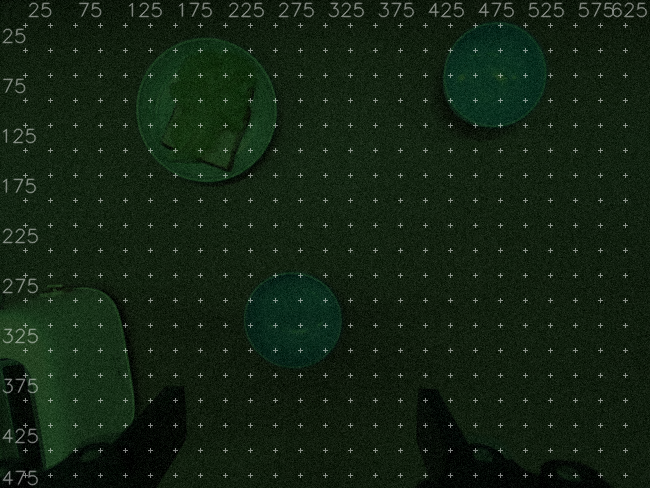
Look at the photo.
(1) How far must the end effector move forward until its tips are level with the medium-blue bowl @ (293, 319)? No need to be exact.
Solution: About 41 cm, forward only.
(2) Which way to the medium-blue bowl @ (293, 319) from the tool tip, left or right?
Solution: My answer: left.
